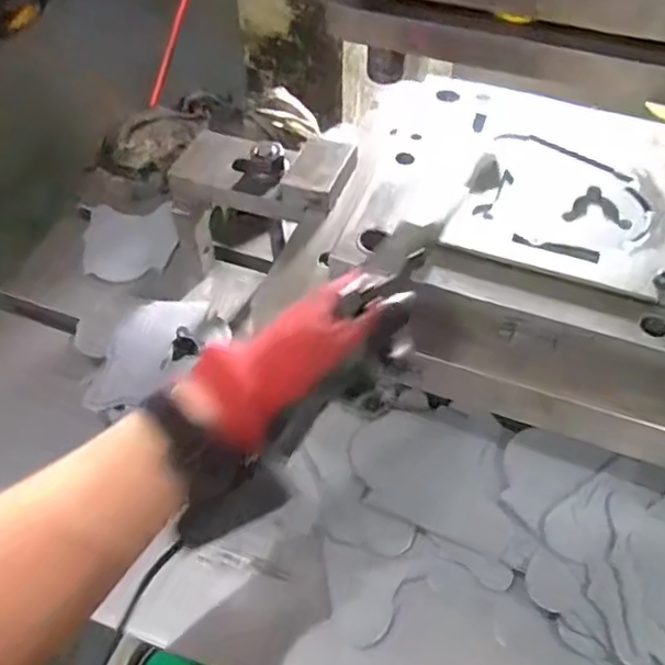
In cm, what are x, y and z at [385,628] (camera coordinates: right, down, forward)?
(4.4, 24.3, 55.1)

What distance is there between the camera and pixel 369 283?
0.412 metres

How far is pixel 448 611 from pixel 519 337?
0.770ft

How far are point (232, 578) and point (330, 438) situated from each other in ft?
0.485

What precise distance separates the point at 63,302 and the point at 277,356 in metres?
0.449

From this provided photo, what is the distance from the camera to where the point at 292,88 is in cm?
96.2

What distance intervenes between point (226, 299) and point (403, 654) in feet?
1.400

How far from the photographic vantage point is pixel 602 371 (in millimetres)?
511

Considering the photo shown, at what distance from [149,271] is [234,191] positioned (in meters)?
0.180

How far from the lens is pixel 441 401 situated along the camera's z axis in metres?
0.662

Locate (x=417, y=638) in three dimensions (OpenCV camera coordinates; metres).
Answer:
(0.070, 0.251, 0.552)

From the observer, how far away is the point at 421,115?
65.6cm

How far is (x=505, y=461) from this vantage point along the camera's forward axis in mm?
595

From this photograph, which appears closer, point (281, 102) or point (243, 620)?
point (243, 620)

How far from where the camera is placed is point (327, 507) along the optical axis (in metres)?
0.613

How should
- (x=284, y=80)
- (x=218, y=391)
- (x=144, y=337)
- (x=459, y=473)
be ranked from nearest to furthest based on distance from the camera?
(x=218, y=391) → (x=459, y=473) → (x=144, y=337) → (x=284, y=80)

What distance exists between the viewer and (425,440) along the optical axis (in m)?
0.624

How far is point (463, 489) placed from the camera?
0.588 m

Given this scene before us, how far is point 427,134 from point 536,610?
16.94 inches

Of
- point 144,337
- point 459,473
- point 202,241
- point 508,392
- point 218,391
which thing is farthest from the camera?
point 202,241

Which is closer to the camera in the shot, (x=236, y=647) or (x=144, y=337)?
(x=236, y=647)

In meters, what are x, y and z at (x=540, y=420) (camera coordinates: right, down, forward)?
(0.169, 0.072, 0.545)

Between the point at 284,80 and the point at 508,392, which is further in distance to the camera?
the point at 284,80
